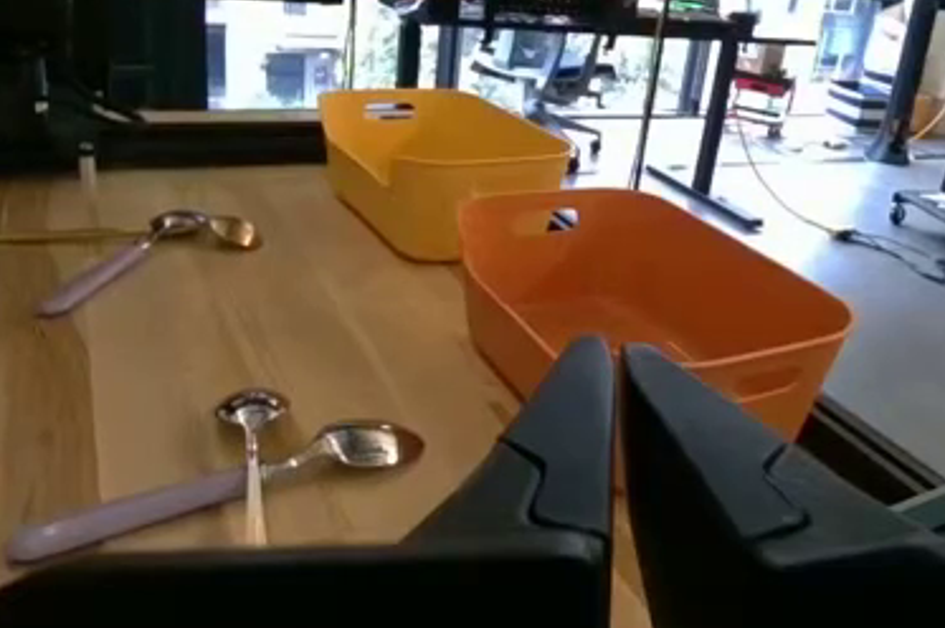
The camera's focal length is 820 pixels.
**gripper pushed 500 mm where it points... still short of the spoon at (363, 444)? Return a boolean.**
False

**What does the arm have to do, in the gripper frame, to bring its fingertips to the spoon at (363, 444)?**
It's 9.8 cm left, 16.7 cm down and 21.8 cm forward.

